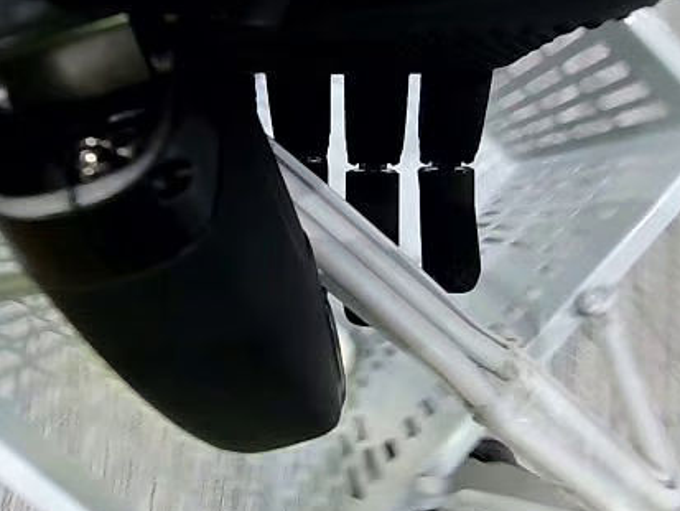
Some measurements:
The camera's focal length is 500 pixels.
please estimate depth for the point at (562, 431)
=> 14.3cm
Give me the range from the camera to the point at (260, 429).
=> 9.4cm
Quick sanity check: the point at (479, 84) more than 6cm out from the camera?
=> yes
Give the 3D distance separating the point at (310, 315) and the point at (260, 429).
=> 2.5cm
